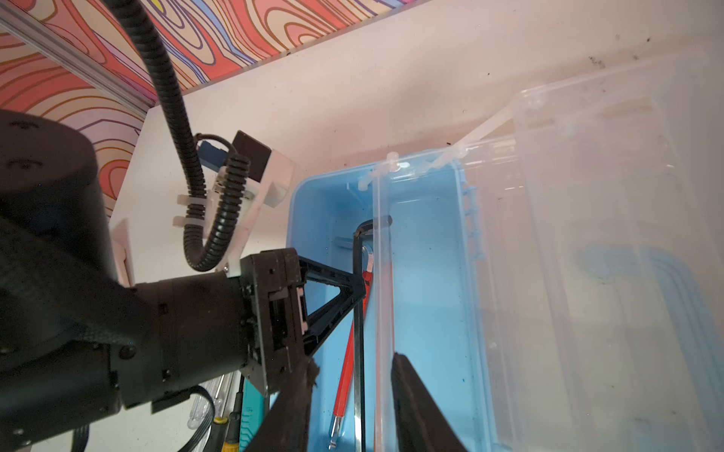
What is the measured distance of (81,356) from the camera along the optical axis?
4.09 inches

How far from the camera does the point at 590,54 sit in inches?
9.58

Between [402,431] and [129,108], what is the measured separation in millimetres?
856

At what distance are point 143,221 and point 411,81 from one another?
1.725 ft

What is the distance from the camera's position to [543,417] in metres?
0.185

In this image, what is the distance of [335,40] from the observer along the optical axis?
406 mm

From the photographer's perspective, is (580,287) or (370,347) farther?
(370,347)

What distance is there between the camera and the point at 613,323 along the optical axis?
184 millimetres

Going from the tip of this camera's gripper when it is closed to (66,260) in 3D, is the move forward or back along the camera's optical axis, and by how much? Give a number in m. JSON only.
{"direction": "back", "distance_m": 0.017}

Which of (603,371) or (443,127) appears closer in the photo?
(603,371)

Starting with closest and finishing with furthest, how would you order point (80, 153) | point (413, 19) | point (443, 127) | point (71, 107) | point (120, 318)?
1. point (80, 153)
2. point (120, 318)
3. point (443, 127)
4. point (413, 19)
5. point (71, 107)

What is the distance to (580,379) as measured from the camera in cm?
18.3

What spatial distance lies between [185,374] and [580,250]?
11.16 inches

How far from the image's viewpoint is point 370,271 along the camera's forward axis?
26.3 cm

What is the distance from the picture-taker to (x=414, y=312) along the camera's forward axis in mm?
240

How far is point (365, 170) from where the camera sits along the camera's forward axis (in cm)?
22.4

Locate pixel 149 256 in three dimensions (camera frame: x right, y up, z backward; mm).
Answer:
(-346, -52, -445)

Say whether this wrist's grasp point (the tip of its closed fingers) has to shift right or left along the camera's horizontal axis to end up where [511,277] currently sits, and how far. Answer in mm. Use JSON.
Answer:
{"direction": "right", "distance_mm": 142}

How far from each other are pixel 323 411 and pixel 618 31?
44.1 cm

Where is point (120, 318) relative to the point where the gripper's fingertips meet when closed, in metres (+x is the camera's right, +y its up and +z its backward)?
(-0.092, 0.015, -0.009)

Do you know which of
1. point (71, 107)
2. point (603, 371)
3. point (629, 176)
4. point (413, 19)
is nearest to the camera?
point (603, 371)

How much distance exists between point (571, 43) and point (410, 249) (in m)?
0.251

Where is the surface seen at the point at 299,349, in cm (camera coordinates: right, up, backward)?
(-2.6, -6.3, -13.8)

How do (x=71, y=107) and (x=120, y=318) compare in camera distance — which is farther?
(x=71, y=107)

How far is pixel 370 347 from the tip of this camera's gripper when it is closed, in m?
0.167

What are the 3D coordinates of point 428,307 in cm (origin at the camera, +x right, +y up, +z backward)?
(7.5, -7.2, -23.6)

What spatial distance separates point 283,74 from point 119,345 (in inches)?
17.23
